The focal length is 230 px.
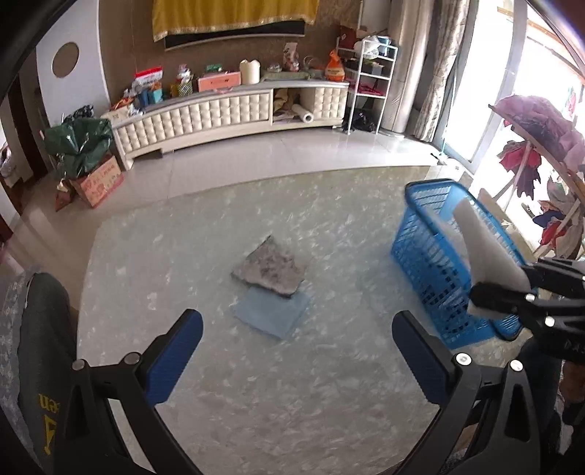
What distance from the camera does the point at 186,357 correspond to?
0.264 ft

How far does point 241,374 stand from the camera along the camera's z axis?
0.242 meters

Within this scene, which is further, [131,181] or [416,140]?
[416,140]

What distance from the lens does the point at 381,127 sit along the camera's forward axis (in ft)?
5.469

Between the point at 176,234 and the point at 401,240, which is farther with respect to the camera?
the point at 176,234

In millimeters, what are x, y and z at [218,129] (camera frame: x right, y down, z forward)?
(-511, -762, 1282)

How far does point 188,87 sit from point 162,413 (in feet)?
4.824

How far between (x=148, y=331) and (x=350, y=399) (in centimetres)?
29.3

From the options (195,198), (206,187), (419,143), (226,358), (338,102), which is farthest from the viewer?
(419,143)

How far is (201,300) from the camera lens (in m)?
0.299

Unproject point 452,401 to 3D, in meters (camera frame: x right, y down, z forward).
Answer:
(0.048, 0.048, 0.042)

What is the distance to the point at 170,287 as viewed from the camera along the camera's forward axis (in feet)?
1.003

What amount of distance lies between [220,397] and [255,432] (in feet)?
0.205

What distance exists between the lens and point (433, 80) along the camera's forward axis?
4.041 ft

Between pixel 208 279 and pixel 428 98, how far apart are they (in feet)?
6.939

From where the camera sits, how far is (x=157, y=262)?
32.9cm

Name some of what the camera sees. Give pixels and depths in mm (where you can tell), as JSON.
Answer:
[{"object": "white wire shelf", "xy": [369, 84]}, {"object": "green bag", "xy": [79, 144]}, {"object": "long cream tufted cabinet", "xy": [219, 113], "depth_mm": 1208}, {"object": "table", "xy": [293, 402], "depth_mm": 224}, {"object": "flat light-blue cloth", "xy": [272, 314], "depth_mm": 287}]

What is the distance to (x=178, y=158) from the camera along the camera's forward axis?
4.117 ft
